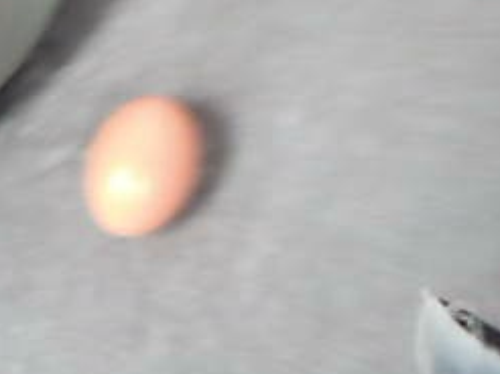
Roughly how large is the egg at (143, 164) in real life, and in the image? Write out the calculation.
Physical size ≈ 5.4 cm
Opposite edges: (143, 98), (143, 234)
Size in pixels = 234 - 98 = 136 px
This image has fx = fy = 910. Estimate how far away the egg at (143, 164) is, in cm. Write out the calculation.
Depth = focal length · physical size / size in pixels = 910 · 5.4 / 136 = 36.1 cm
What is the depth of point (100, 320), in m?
0.369
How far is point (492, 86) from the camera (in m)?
0.355
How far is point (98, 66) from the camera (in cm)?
41.4
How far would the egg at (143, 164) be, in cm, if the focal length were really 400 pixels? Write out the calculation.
Depth = focal length · physical size / size in pixels = 400 · 5.4 / 136 = 15.9 cm
